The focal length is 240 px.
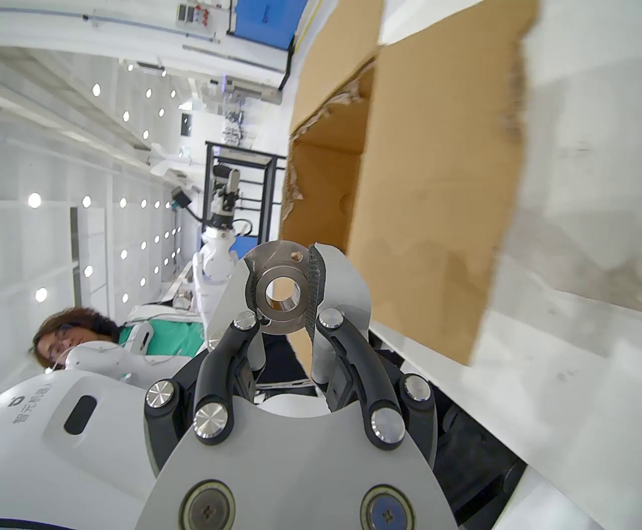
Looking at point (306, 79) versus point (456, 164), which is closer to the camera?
point (456, 164)

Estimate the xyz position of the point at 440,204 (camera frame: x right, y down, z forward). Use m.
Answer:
(0.090, -0.036, 0.162)

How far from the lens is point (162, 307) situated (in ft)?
3.04

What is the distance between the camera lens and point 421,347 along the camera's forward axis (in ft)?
1.12

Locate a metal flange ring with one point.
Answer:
[276,256]

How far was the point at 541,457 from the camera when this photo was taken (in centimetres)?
19.0

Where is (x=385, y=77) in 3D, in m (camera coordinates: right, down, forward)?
(0.065, -0.152, 0.197)

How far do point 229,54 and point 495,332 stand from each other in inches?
196.28

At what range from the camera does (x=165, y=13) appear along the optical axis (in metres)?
3.11

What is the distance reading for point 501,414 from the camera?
0.23m

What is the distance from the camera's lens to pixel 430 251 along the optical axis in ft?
0.55

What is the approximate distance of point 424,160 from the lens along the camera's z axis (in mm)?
171

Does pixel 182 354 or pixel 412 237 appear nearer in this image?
pixel 412 237

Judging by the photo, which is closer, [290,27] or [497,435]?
[497,435]

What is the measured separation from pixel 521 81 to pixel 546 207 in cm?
14.9

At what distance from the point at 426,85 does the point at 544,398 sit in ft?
0.94

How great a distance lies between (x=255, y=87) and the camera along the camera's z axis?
14.036 feet

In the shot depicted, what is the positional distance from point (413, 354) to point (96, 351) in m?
0.61
